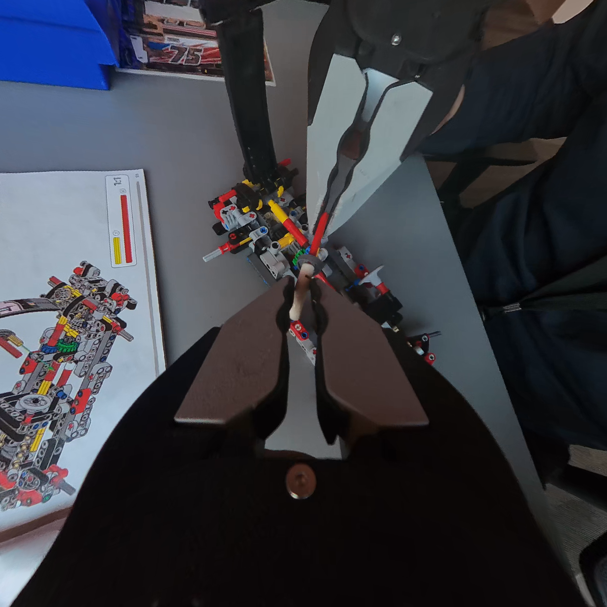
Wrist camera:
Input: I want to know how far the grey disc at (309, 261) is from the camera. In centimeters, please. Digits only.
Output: 14.3
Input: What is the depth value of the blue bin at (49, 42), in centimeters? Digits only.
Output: 20.1
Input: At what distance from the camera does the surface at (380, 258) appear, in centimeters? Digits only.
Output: 26.2
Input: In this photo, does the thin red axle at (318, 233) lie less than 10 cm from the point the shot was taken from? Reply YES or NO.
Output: NO
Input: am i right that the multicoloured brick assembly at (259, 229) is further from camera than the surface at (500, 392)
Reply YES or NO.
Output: NO
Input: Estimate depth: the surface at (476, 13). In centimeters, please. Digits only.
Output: 13.9
